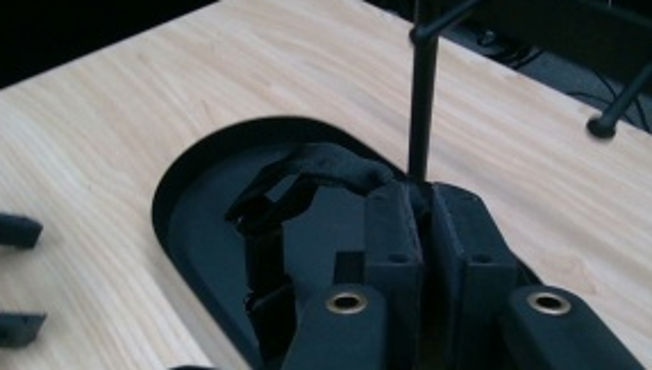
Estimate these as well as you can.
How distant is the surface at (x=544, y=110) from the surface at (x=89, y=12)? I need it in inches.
Around 26.7 inches, point to point.
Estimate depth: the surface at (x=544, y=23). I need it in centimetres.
Around 17.4 centimetres.
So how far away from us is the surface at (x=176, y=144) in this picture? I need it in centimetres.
It's roughly 42.3 centimetres from the lens.
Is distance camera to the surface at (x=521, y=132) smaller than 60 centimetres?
Yes.
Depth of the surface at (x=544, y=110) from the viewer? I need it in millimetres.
The camera is 419 millimetres from the surface at (x=544, y=110).
